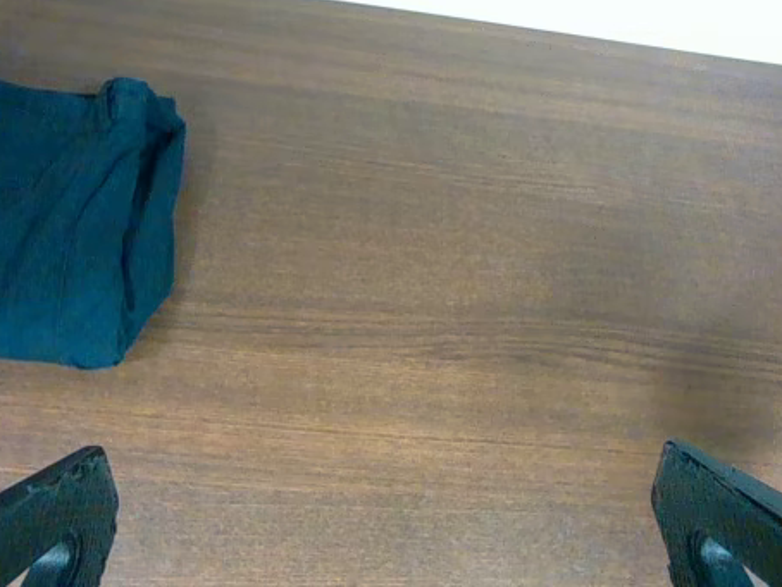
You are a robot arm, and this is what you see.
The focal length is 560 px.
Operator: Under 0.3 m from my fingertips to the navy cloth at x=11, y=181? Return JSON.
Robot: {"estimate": false}
